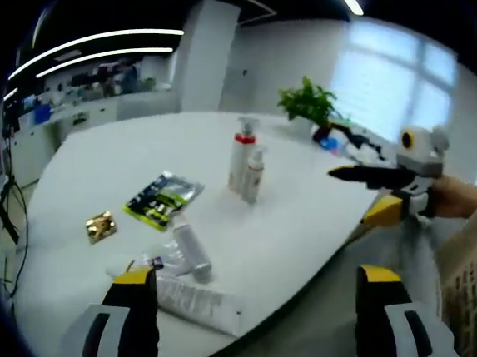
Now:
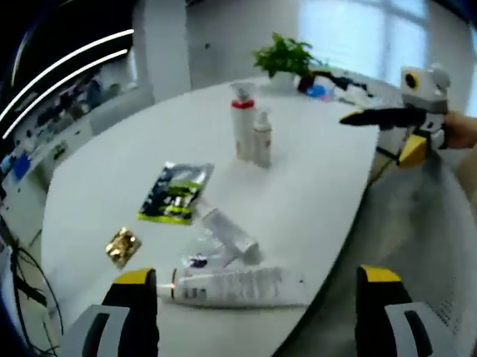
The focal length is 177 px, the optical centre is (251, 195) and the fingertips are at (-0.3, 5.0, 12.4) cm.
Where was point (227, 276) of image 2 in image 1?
[173, 283]
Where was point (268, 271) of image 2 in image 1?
[210, 293]
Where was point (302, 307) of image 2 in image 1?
[231, 336]
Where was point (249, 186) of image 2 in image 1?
[229, 216]
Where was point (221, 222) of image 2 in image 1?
[188, 238]
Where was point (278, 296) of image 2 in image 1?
[211, 317]
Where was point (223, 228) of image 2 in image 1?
[188, 243]
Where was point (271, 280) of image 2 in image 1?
[210, 301]
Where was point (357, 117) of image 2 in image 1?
[346, 171]
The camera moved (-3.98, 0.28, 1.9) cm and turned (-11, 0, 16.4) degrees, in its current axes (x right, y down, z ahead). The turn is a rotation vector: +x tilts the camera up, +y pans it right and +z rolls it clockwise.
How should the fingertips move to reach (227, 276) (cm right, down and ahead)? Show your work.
Same point in image 1: (173, 283)
Lens distortion: too large to triangulate
Depth by eye ≈ 18.7 cm
Right of the camera ≈ -2.7 cm
Down from the camera ≈ 9.3 cm
From the fingertips = (right, down, depth) - fingertips = (-2.7, 9.3, 18.7) - (-0.3, 5.0, 12.4) = (-2.4, 4.3, 6.3) cm
If I closed now, would that point be between the fingertips? no
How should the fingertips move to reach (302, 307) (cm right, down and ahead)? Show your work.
Same point in image 1: (231, 336)
Lens distortion: too large to triangulate
Depth by eye ≈ 17.4 cm
Right of the camera ≈ 6.1 cm
Down from the camera ≈ 13.4 cm
From the fingertips = (right, down, depth) - fingertips = (6.1, 13.4, 17.4) - (-0.3, 5.0, 12.4) = (6.4, 8.4, 5.0) cm
If I closed now, would that point be between the fingertips? no
